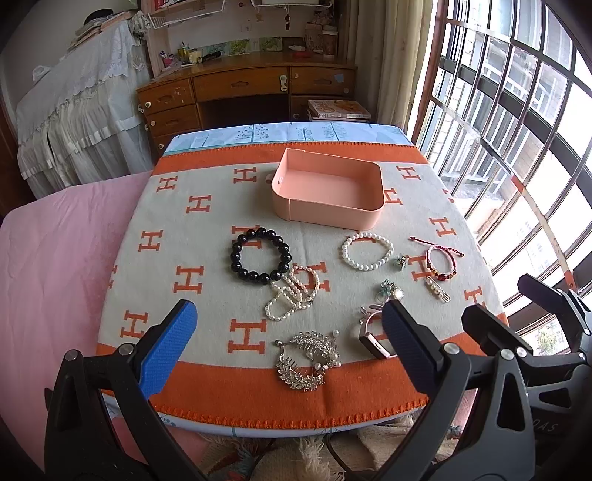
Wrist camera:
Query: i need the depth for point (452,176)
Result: 48.2 inches
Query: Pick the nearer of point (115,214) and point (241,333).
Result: point (241,333)
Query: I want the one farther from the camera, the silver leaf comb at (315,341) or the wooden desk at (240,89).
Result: the wooden desk
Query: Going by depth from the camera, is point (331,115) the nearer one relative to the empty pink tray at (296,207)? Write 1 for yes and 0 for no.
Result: 0
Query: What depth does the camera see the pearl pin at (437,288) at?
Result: 11.0 inches
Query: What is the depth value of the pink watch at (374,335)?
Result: 9.9 inches
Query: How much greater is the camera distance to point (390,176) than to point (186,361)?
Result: 7.9 inches
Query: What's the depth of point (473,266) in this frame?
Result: 11.7 inches
